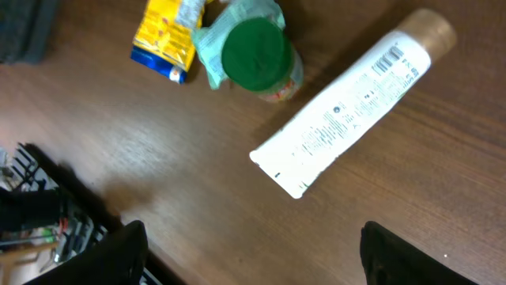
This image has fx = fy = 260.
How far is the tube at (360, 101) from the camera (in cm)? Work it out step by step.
Physical span ≈ 5.6 cm
Opposite edges: (337, 78), (378, 119)
Apparent span = √((378 - 337)² + (119 - 78)²) = 58 px
Distance from the camera = focal length · physical span / apparent span = 260 · 5.6 / 58 = 25.1 cm
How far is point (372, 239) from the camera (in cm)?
8.8
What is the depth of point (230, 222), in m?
0.34
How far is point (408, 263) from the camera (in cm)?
6.8
